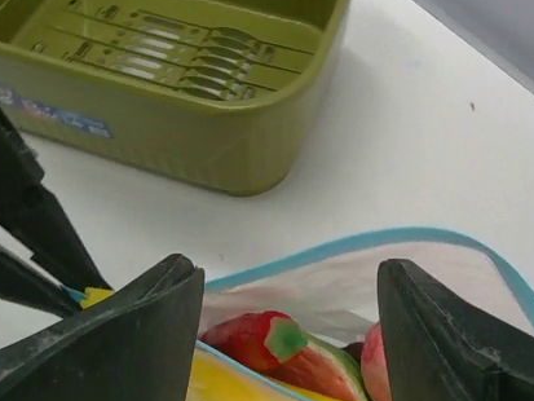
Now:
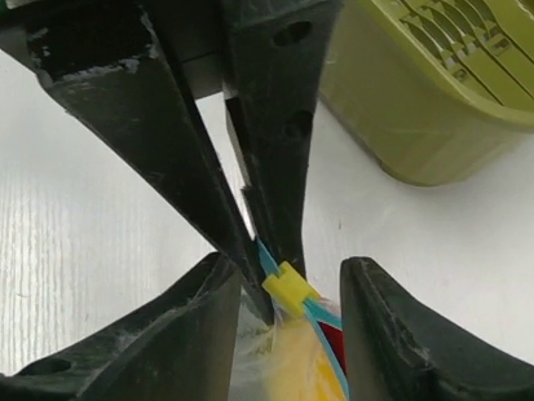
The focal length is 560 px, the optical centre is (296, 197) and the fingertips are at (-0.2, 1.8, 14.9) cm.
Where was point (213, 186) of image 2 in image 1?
[4, 265]
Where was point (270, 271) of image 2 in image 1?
[80, 299]
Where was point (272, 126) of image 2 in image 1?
[14, 206]
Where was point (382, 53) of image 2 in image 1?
[155, 113]
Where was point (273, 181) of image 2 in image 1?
[43, 241]
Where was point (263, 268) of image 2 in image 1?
[76, 301]
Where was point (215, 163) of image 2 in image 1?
out of view
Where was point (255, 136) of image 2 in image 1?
[8, 218]
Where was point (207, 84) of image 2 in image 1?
out of view
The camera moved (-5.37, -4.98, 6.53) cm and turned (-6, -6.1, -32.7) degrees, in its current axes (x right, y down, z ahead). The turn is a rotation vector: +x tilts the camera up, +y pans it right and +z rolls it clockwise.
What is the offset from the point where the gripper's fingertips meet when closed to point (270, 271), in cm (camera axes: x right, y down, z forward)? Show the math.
Same point in image 1: (80, 299)
Lens distortion: small
Corrected for the turn = (80, 299) rotated by (6, 6.1, 32.7) degrees = (140, 129)
Parallax in y = 129 - 271 = -142 px
Pixels from centre = 129 - 197 = -68 px
Depth = (focal length * move down - pixels from centre * move ahead) / parallax = (560 * (-4.98) - (-68) * 6.53) / (-142) = (-2788.8 - (-444.04)) / (-142) = -2344.76 / (-142) = 16.5 cm
Right of the camera = (x - centre x) * depth / focal length = (270 - 296) * 16.5 / 560 = -0.8 cm
Down from the camera = (y - centre y) * depth / focal length = (271 - 197) * 16.5 / 560 = 2.2 cm
Offset = (right, down, depth) - fingertips = (-0.8, 2.2, 16.5) - (-0.2, 1.8, 14.9) = (-0.6, 0.4, 1.6) cm
Between the fingers? maybe
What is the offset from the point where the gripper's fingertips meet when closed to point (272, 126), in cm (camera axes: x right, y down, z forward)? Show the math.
Same point in image 1: (14, 206)
Lens distortion: small
Corrected for the turn = (14, 206) rotated by (6, 6.1, 32.7) degrees = (132, 17)
Parallax in x = 132 - 272 = -140 px
Pixels from centre = 132 - 296 = -164 px
Depth = (focal length * move right - pixels from centre * move ahead) / parallax = (560 * (-5.37) - (-164) * 6.53) / (-140) = (-3007.2 - (-1070.92)) / (-140) = -1936.28 / (-140) = 13.8 cm
Right of the camera = (x - centre x) * depth / focal length = (272 - 296) * 13.8 / 560 = -0.6 cm
Down from the camera = (y - centre y) * depth / focal length = (126 - 197) * 13.8 / 560 = -1.7 cm
Offset = (right, down, depth) - fingertips = (-0.6, -1.7, 13.8) - (-0.2, 1.8, 14.9) = (-0.4, -3.5, -1.1) cm
Between the fingers? no
